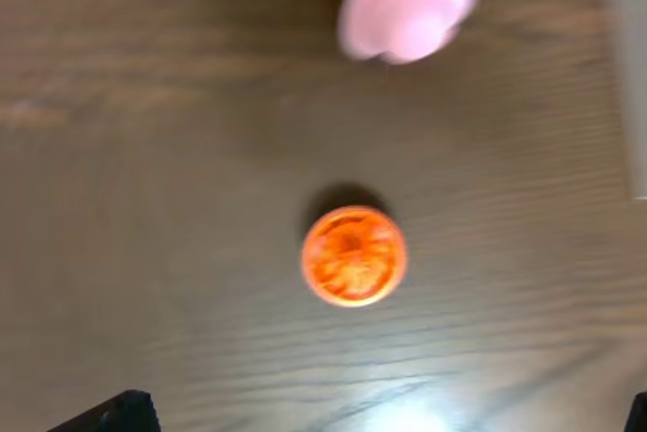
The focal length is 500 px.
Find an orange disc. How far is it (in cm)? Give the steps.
Location: (353, 256)
Edges: (302, 256), (406, 256)
Apparent size = 406 − 302 = 104 px
Physical size ≈ 5.5 cm
Distance from the camera = focal length × physical size ÷ apparent size = 500 × 5.5 ÷ 104 = 26.4 cm
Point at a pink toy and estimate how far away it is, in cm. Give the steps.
Location: (406, 6)
Edges: (340, 16), (467, 16)
Apparent size = 467 − 340 = 127 px
Physical size ≈ 6.3 cm
Distance from the camera = focal length × physical size ÷ apparent size = 500 × 6.3 ÷ 127 = 24.8 cm
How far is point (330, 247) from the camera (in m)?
0.259
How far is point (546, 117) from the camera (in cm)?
28.9
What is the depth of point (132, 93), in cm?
27.0
